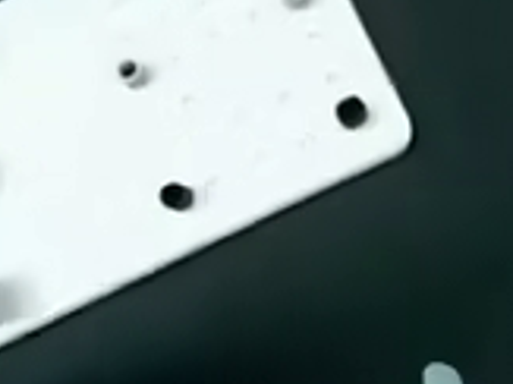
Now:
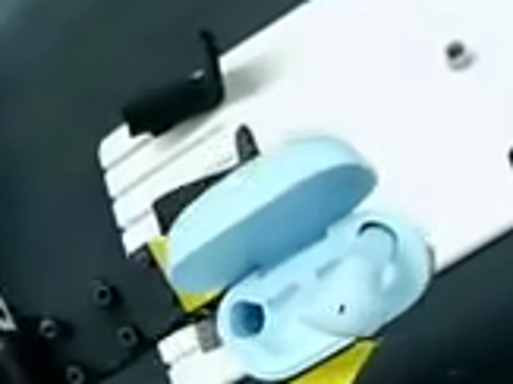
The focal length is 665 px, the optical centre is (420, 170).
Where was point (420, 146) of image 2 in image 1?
[77, 175]
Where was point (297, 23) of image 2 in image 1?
[1, 17]
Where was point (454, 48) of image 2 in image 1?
[128, 67]
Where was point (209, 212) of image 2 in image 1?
out of view
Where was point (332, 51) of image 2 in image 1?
[23, 52]
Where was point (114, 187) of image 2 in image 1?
out of view
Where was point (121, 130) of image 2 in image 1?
out of view
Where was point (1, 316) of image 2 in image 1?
out of view
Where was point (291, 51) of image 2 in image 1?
out of view
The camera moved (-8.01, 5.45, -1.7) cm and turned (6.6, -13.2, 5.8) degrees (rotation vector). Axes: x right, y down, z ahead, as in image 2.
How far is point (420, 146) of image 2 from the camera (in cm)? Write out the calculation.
Match in image 1: (77, 175)
Lens distortion: too large to triangulate
Depth ≈ 30.6 cm
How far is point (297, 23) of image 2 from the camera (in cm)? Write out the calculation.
Match in image 1: (1, 17)
Lens distortion: too large to triangulate
Depth ≈ 34.4 cm
